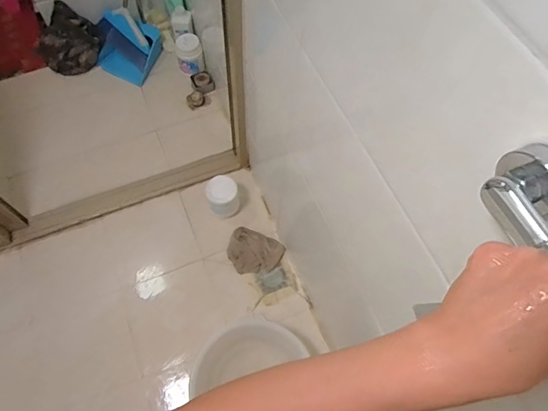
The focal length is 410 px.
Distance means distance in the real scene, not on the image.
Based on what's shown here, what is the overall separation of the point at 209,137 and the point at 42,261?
0.796m

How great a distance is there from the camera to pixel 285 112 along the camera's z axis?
125.6 centimetres

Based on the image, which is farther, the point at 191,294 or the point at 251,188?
the point at 251,188

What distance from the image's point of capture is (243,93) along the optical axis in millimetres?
1204

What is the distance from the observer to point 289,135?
52.38 inches

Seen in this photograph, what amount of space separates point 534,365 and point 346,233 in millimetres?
1073

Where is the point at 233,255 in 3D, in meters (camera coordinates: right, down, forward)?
(-0.139, 0.169, 1.373)

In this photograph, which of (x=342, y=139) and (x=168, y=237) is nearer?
(x=342, y=139)

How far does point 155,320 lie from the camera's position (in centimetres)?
133.4

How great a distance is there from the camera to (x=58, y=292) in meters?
1.328

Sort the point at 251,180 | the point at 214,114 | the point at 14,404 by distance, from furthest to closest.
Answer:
the point at 214,114, the point at 251,180, the point at 14,404

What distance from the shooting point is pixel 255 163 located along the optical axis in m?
1.484

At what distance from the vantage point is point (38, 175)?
143.5 cm

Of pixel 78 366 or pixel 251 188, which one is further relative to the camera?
pixel 251 188

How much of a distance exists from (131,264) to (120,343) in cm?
26.5

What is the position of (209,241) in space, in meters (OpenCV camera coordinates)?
(-0.226, 0.126, 1.402)

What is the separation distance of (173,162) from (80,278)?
1.885 ft

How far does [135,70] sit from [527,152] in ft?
5.577

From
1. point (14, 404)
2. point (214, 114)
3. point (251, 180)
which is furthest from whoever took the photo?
point (214, 114)

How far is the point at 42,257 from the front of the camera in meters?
1.339

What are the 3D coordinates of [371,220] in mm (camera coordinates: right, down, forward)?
(293, 45, 1237)

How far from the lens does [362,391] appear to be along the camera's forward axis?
24.9 centimetres

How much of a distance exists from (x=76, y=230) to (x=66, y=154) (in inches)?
11.79
